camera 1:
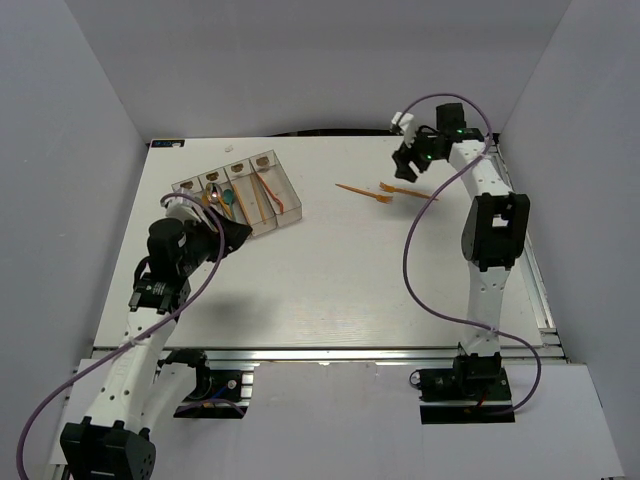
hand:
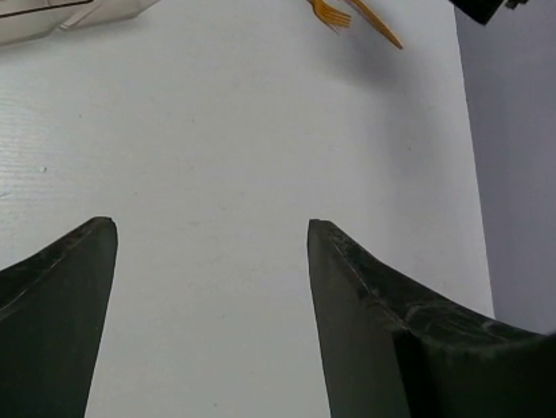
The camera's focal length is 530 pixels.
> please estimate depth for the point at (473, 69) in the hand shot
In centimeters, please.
88.7
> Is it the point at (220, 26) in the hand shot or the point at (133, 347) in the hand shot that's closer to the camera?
point at (133, 347) in the hand shot
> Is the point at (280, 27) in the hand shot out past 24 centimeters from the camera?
Yes
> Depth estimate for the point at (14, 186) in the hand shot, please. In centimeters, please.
31.1
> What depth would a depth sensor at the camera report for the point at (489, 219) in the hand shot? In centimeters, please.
87.6
